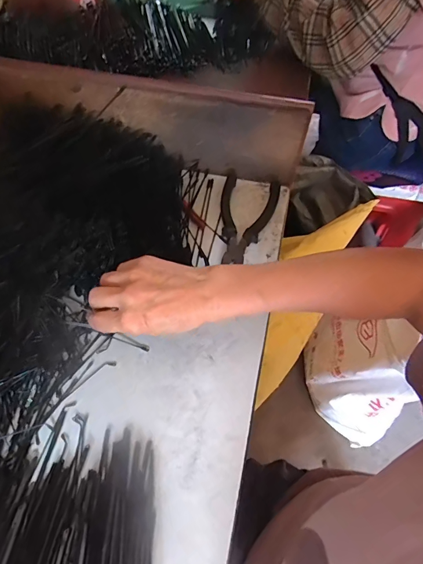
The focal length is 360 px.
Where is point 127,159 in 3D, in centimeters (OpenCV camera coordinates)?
(-10.5, -15.3, 45.5)

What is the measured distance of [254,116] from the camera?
1.412 ft

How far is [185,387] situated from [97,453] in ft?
0.321

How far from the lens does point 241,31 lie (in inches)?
28.38

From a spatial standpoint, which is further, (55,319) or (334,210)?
(334,210)

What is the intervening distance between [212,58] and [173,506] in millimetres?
722

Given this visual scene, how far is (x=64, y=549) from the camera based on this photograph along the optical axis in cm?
28.0

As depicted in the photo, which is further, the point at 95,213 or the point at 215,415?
the point at 95,213

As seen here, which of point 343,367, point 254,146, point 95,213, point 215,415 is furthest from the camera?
point 343,367

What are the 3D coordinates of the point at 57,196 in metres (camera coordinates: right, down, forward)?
(-0.156, -0.086, 0.368)

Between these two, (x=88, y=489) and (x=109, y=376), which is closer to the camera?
(x=88, y=489)

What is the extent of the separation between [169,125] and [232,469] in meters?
0.408

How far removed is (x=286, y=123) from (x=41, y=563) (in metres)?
0.489

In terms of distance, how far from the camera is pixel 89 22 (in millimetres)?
639

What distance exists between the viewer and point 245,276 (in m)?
0.322

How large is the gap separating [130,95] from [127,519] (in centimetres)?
45.9

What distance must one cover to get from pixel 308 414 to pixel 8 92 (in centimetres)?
101.6

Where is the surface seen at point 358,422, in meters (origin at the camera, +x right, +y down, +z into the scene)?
(0.396, 0.377, 0.977)

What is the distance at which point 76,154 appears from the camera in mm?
419

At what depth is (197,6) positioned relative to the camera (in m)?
0.760

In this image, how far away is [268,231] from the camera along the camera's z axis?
1.543 ft

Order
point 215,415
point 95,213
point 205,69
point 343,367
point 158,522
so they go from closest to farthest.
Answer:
point 158,522
point 215,415
point 95,213
point 205,69
point 343,367

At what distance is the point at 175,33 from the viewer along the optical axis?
672mm
